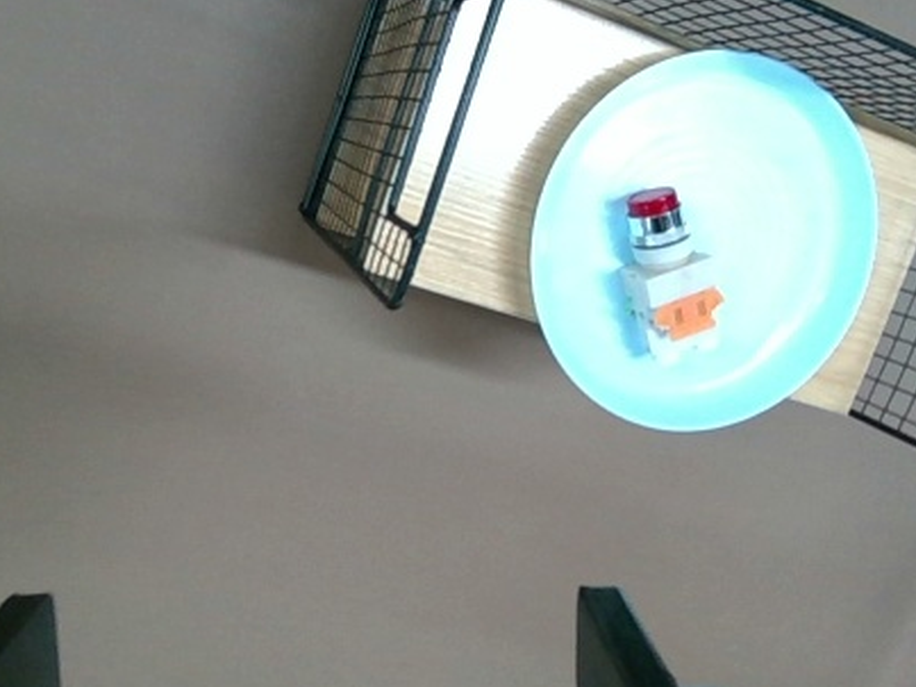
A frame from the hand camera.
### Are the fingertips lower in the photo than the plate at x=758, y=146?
Yes.

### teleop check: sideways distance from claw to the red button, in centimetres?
Close to 13.5 cm to the right.

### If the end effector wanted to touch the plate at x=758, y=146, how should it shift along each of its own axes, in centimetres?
It's 19.5 cm to the right, 10.2 cm up and 27.3 cm forward in the gripper's frame.

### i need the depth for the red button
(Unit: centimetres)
About 40.1 cm.

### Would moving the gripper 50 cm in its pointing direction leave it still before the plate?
no

